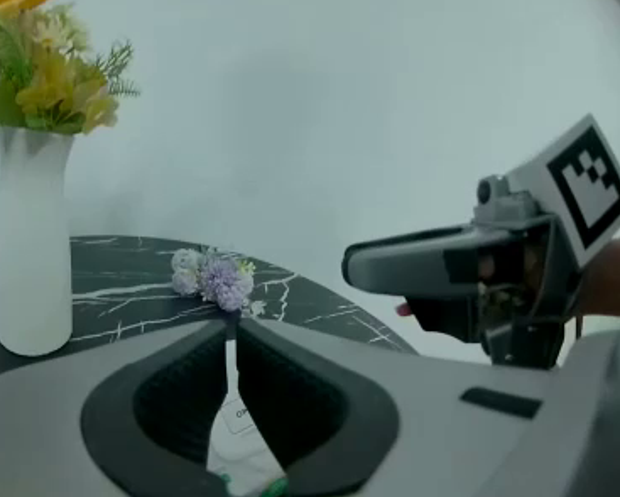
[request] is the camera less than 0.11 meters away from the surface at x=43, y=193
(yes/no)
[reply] No.
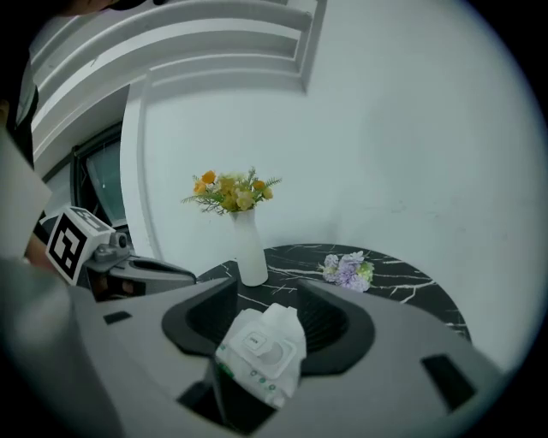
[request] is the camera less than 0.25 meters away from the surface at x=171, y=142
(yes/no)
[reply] No.
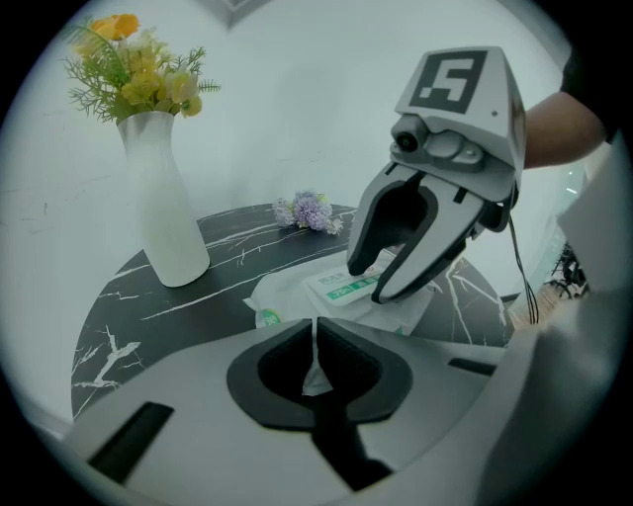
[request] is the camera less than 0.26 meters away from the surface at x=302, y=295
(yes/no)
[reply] Yes.
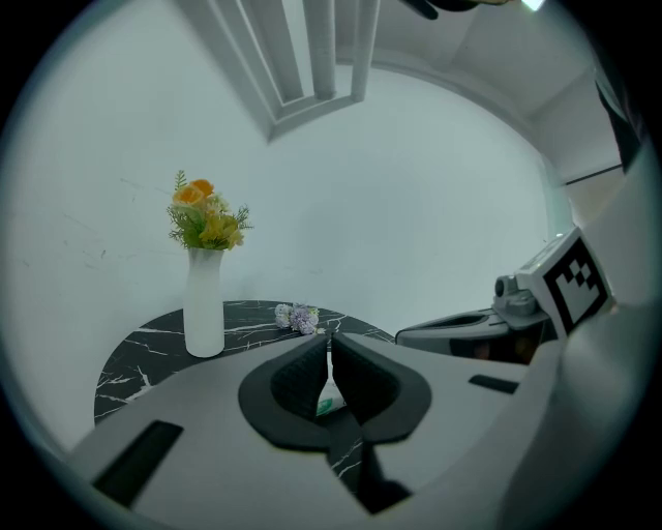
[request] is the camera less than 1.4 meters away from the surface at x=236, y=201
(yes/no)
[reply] Yes.
